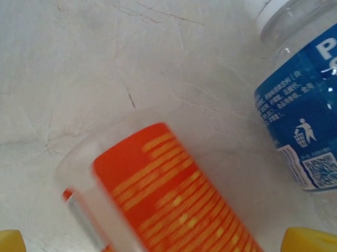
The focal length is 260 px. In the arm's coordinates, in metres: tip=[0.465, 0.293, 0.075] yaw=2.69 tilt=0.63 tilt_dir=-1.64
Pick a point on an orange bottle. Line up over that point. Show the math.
Orange bottle: pixel (181, 224)
Going straight down, the gripper lands at: (152, 242)
Offset right in the image ≈ 0.011 m
Offset up in the image ≈ 0.007 m
Image right, in the arm's axes = (cos(yaw), sin(yaw)) = (cos(2.69), sin(2.69)) = (-0.900, 0.436)
Image up, in the arm's axes = (-sin(yaw), cos(yaw)) = (-0.436, -0.900)
Move = offset right × image right + offset up × image up = 0.011 × (-0.900, 0.436) + 0.007 × (-0.436, -0.900) = (-0.013, -0.002) m
Goal = tip + move = (0.465, 0.293) + (-0.013, -0.002) = (0.452, 0.291) m
Distance to move = √((-0.013)² + (-0.002)²) = 0.013 m
Already lined up (within 0.02 m)? 0.013 < 0.02, so yes
